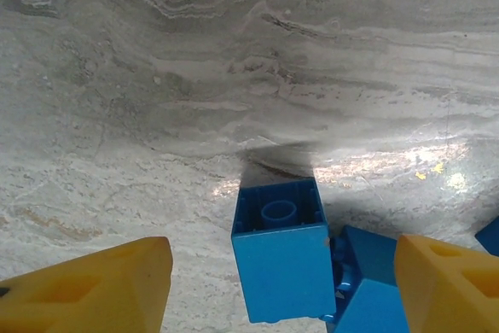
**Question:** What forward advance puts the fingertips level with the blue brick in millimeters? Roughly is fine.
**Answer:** 13

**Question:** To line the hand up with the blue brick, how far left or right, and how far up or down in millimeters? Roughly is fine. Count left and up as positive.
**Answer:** (0, -14)

